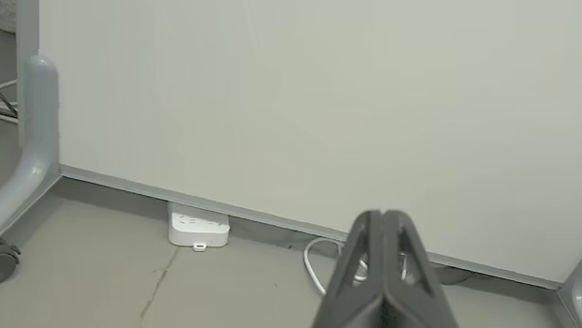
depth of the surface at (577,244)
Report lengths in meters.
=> 0.748 m
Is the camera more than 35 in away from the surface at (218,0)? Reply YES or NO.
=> NO
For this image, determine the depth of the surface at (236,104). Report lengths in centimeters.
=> 69.5 cm
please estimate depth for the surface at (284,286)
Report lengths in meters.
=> 0.767 m
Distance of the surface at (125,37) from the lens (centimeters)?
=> 66.8 cm
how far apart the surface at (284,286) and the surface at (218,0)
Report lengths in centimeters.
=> 43.9 cm
